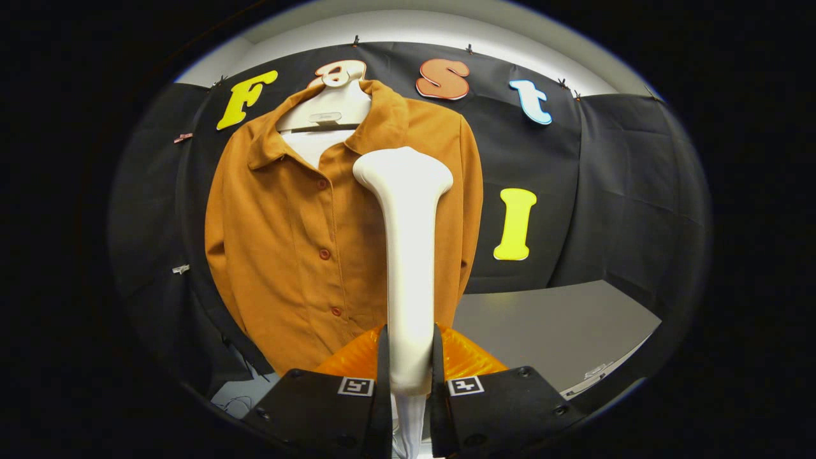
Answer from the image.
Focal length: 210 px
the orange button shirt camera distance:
24.2 cm
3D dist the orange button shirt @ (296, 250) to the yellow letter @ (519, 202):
73.1 cm
